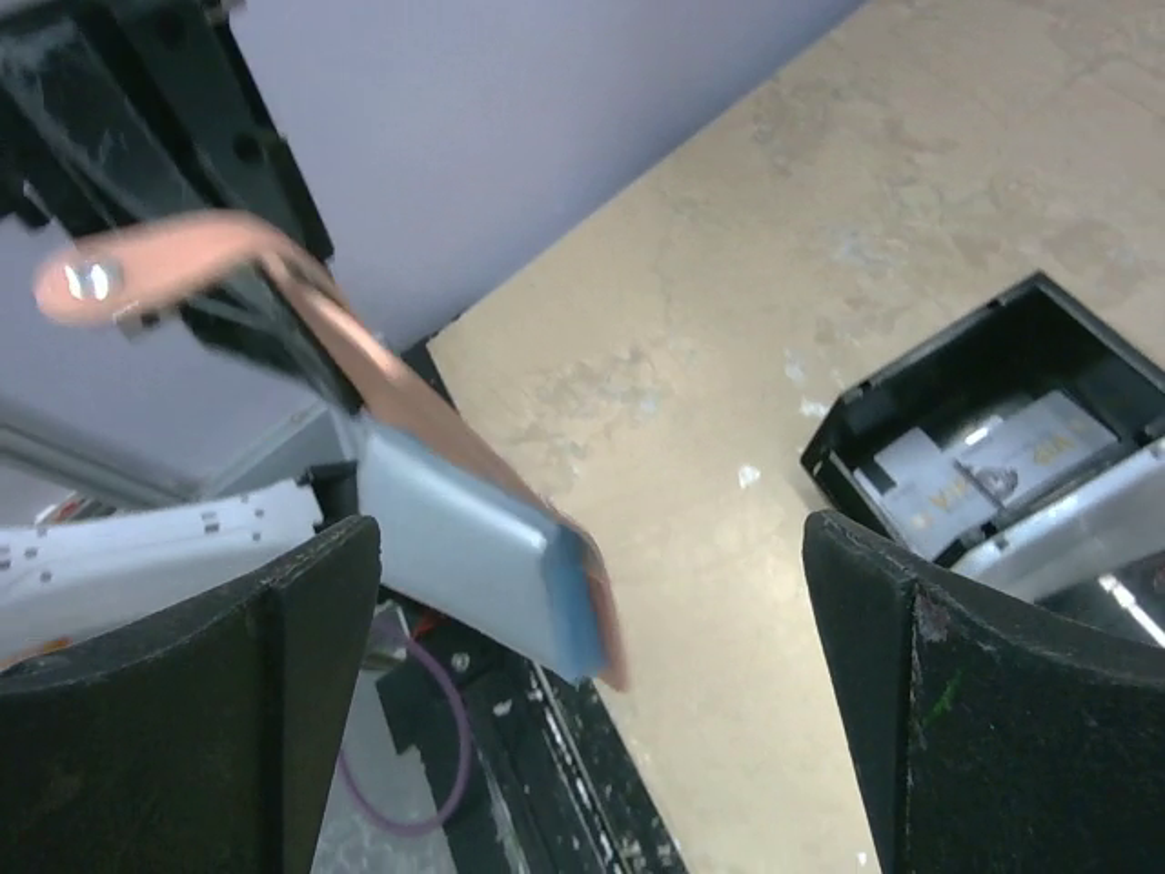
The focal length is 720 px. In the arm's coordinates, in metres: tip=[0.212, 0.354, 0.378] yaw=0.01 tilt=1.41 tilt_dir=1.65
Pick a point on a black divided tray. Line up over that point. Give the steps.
Black divided tray: pixel (1033, 341)
Going straight down, the gripper lands at: (833, 730)
Error right in the picture ≈ 0.166 m
Error up in the picture ≈ 0.223 m
Picture right, in the arm's axes = (cos(yaw), sin(yaw)) = (cos(0.01), sin(0.01)) = (1.000, 0.010)
Picture up, in the arm's axes = (-sin(yaw), cos(yaw)) = (-0.010, 1.000)
Move = error right × picture right + error up × picture up = 0.166 × (1.000, 0.010) + 0.223 × (-0.010, 1.000) = (0.164, 0.225) m
New position = tip + move = (0.212, 0.354) + (0.164, 0.225) = (0.376, 0.579) m
Distance to move = √(0.164² + 0.225²) = 0.278 m
Already lined up (within 0.02 m)? 0.278 ≥ 0.02, so no
